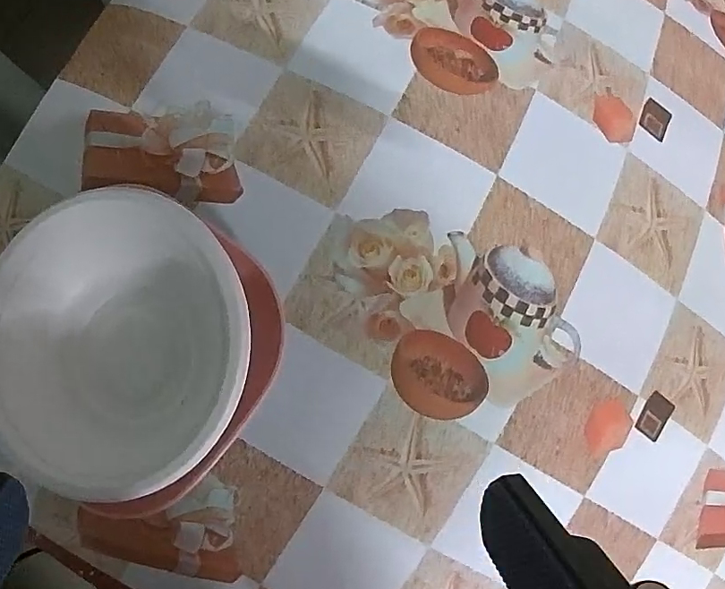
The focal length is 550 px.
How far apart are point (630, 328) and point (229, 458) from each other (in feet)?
0.75

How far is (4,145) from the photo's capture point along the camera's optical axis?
2.112 ft

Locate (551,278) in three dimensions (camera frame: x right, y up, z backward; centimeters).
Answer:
(10.3, 0.9, -28.4)

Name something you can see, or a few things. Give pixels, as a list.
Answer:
- red bowl [260,326]

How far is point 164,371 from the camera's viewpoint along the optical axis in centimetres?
24.3

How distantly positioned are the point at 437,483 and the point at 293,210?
15.8cm

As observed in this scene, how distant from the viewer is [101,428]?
0.23 meters

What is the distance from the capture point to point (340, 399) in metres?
0.27

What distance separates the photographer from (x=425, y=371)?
0.27 meters

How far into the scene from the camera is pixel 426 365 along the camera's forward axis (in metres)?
0.27

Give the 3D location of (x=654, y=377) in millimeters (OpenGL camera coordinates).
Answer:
(171, -44, -282)

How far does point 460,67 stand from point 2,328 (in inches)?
10.94

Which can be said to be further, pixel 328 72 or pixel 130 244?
pixel 328 72

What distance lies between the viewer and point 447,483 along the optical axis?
268 millimetres

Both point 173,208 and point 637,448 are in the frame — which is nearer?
point 173,208

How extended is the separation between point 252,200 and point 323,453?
0.440ft

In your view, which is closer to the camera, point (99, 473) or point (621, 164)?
point (99, 473)

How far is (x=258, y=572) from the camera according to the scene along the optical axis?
25.6 centimetres
